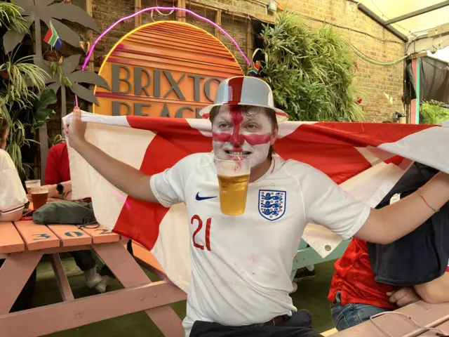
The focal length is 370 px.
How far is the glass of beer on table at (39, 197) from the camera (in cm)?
243.0
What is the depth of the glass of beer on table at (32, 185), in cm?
243.6
